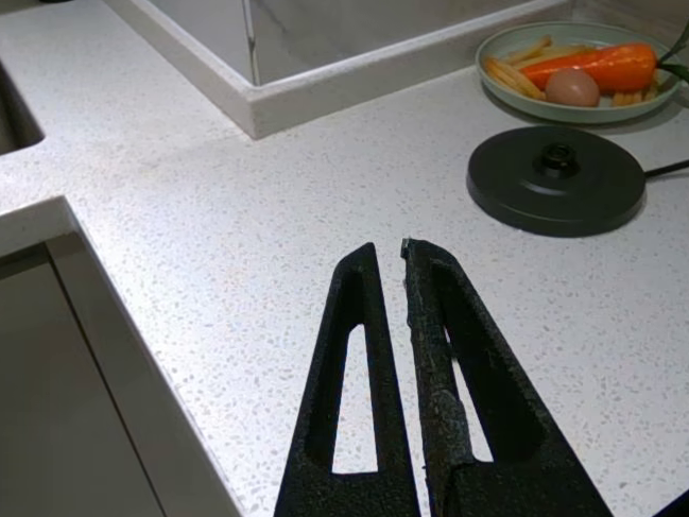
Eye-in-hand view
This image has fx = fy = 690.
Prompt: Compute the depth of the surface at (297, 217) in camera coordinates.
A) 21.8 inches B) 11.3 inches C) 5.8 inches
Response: A) 21.8 inches

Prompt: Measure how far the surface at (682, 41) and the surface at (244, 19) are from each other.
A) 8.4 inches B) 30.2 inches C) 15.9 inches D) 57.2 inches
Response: C) 15.9 inches

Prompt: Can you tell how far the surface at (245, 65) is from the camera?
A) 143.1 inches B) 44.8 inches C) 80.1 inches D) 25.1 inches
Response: D) 25.1 inches

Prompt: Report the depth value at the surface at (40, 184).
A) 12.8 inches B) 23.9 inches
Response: B) 23.9 inches

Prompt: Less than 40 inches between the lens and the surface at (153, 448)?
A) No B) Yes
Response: B) Yes

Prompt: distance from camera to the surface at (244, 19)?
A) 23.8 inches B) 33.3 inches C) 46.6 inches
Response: A) 23.8 inches

